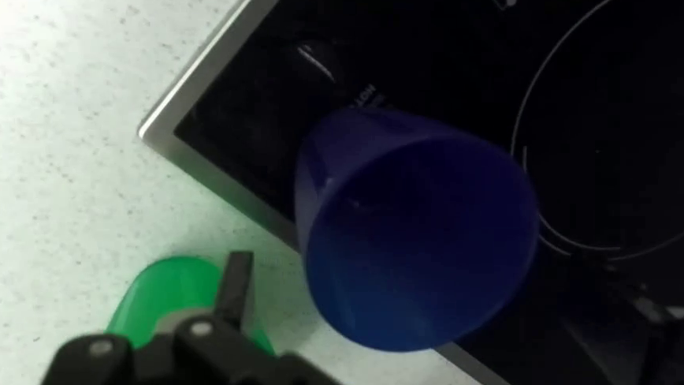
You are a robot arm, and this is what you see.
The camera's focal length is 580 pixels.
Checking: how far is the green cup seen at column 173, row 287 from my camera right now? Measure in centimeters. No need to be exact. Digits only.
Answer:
22
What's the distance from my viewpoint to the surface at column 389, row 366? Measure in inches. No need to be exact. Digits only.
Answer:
12
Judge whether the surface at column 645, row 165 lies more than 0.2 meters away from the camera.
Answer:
yep
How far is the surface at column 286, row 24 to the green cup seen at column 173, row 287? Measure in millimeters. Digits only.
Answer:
112
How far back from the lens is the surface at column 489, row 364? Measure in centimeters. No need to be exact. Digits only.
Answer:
32
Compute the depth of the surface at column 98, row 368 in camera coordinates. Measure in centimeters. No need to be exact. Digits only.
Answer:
10
